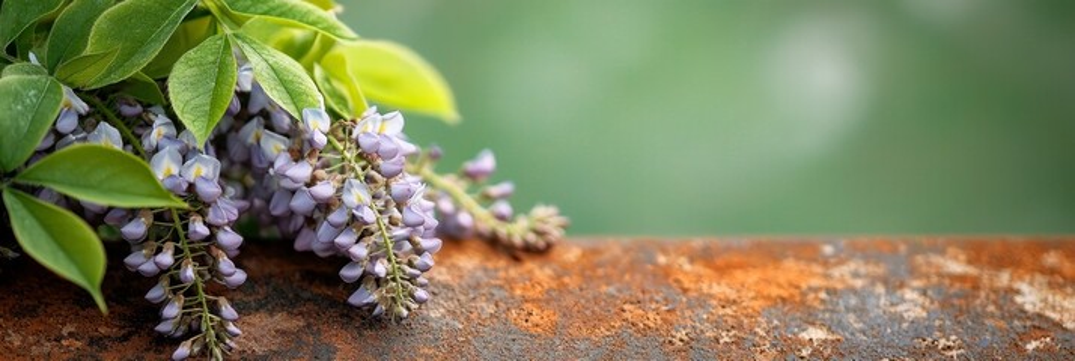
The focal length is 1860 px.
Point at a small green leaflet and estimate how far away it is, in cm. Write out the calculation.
Position in the image: (100, 178)
Opposite edges: (18, 173), (185, 205)
Apparent size = √((185 − 18)² + (205 − 173)²) = 170 px
True size ≈ 6.2 cm
Distance from the camera = focal length × true size / apparent size = 1860 × 6.2 / 170 = 67.8 cm
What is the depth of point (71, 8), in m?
0.744
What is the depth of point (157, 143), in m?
0.743
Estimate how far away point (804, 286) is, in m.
0.863
